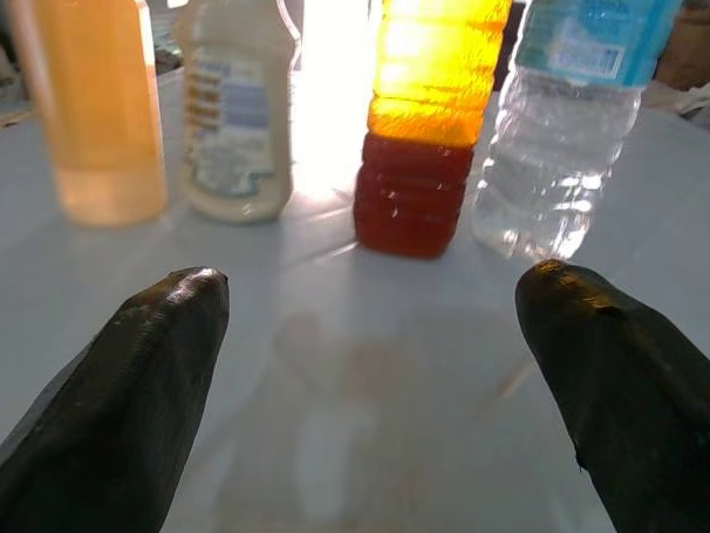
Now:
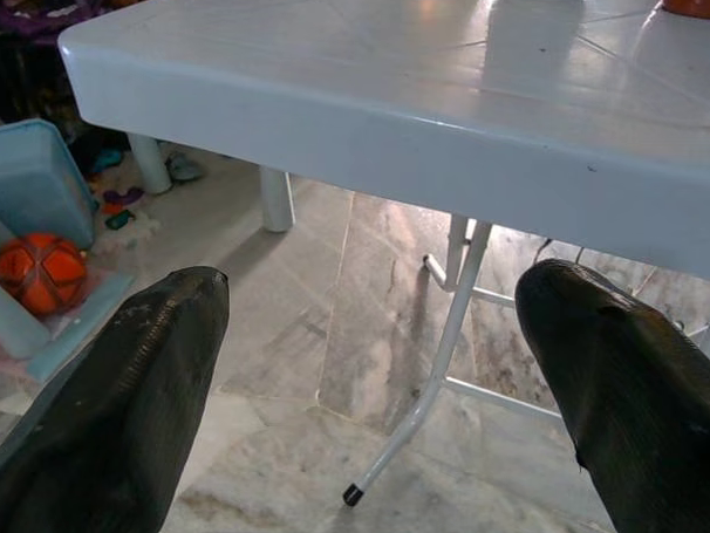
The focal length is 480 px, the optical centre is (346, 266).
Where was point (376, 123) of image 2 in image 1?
out of view
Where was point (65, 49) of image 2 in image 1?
out of view
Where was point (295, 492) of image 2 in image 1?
out of view
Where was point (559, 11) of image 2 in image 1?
[249, 252]
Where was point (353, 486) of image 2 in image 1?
out of view
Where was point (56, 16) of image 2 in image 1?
out of view
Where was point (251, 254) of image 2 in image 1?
hidden
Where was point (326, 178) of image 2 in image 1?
out of view
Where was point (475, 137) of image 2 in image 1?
out of view
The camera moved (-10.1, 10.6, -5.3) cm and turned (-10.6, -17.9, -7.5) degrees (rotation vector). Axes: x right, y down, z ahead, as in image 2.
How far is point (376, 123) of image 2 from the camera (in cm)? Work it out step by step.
In image 1: out of view, so can't triangulate
Estimated depth ~ 19.9 cm
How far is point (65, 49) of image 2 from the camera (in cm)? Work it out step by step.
In image 1: out of view, so can't triangulate
Estimated depth ~ 24.5 cm
